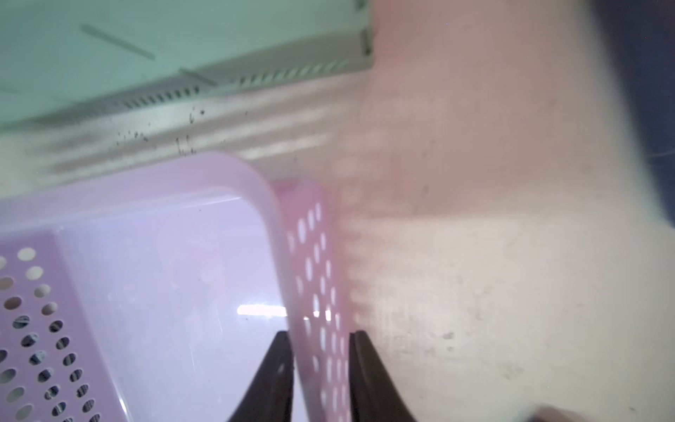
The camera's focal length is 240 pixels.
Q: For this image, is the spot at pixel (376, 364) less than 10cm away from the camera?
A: Yes.
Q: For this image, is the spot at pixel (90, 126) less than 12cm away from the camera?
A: No.
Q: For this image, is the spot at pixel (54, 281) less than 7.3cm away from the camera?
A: No.
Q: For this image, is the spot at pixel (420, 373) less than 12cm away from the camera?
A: No.
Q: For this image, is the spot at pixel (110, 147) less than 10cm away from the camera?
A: No.
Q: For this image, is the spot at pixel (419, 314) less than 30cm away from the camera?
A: Yes.
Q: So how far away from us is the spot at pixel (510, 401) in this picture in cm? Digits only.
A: 14.5
